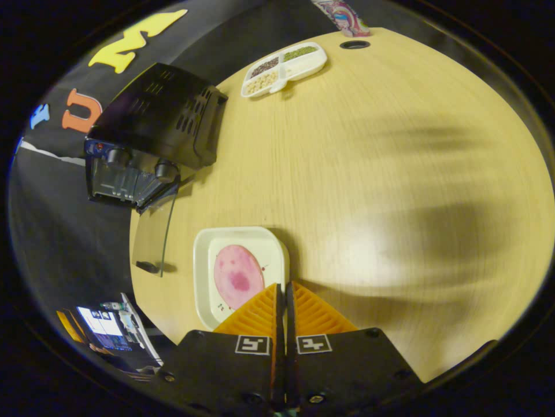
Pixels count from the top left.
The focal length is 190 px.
- For this image, is the camera closer to the point at [407, 153] or not, when compared with the point at [173, 186]?
- Yes
- What's the distance from my viewpoint to the point at [321, 80] (cm)?
- 19 centimetres
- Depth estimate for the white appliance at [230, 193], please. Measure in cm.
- No white appliance visible
